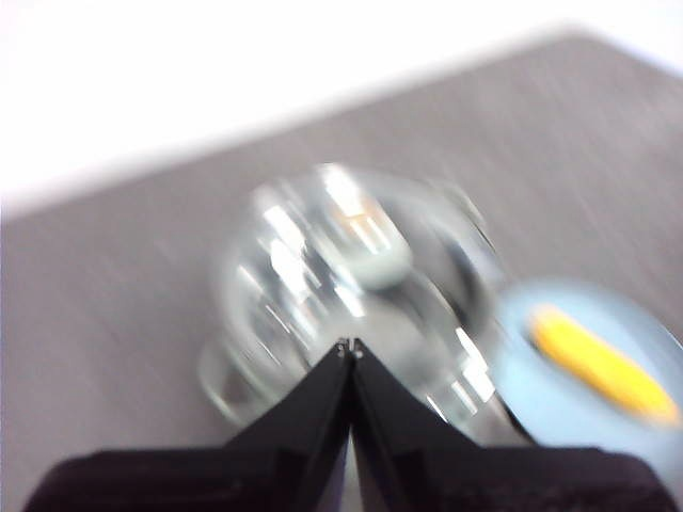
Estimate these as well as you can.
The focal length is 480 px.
Along the camera's viewing axis, the surface at (x=167, y=427) is 479 mm out.
Along the camera's viewing axis, the surface at (x=610, y=79) is 918 mm out.
Along the camera's viewing axis, the surface at (x=194, y=443) is 467 mm out.
Along the camera's viewing axis, the surface at (x=65, y=424) is 485 mm out.
Along the camera's viewing axis, the surface at (x=140, y=189) is 760 mm out.
